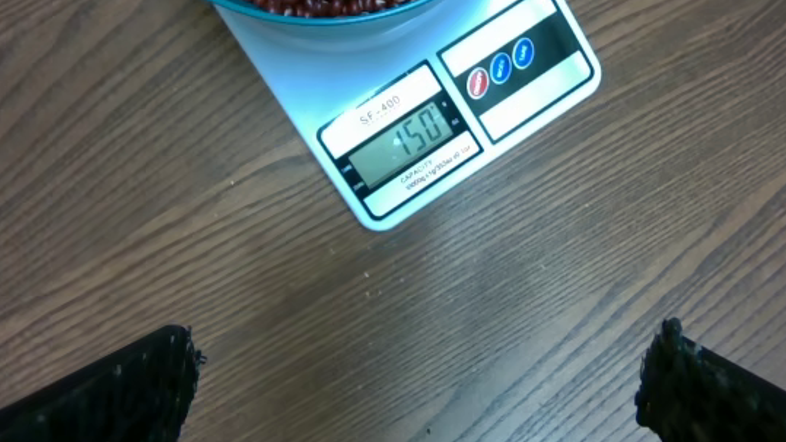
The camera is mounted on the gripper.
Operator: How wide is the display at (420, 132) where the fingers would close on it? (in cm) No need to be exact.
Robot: The display at (420, 132): about 2 cm.
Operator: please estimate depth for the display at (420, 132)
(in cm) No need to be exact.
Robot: 25 cm or so.
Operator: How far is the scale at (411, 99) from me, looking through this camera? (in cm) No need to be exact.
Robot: Its depth is about 24 cm.
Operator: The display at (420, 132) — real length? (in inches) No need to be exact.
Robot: I'd say 2 in.
